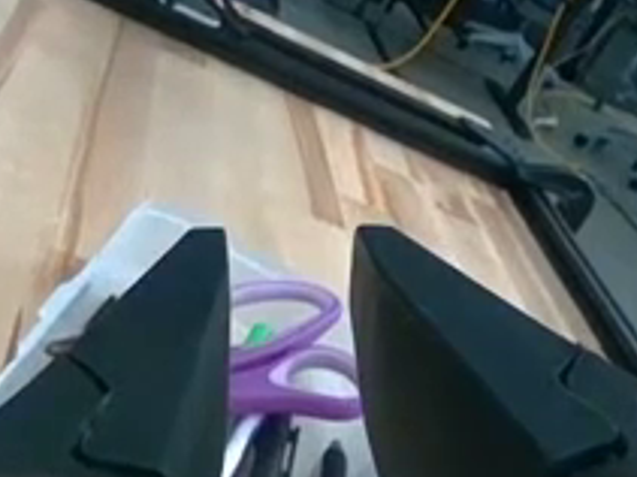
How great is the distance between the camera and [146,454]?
62mm

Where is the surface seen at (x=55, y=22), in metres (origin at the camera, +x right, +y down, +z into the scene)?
(-0.180, -0.147, 0.645)

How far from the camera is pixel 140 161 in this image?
541mm

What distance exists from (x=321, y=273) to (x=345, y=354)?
0.449 feet

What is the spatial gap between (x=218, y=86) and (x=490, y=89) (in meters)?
3.51

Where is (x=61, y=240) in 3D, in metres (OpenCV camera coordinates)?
(-0.117, 0.000, 0.438)

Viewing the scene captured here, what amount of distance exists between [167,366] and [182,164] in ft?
1.65

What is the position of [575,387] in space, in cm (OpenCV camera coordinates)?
(1.7, 1.0, 7.2)

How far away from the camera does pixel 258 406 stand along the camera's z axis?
37.3cm

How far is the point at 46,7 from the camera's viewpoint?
0.66 m

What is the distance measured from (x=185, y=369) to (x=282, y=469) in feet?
0.96

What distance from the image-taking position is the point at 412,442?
0.09 meters

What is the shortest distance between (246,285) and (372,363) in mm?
353

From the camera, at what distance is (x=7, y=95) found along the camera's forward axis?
1.712 feet

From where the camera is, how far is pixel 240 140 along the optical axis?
638mm

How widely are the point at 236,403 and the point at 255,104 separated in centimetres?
37.7

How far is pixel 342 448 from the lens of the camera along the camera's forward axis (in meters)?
0.39

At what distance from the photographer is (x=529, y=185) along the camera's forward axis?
32.24 inches
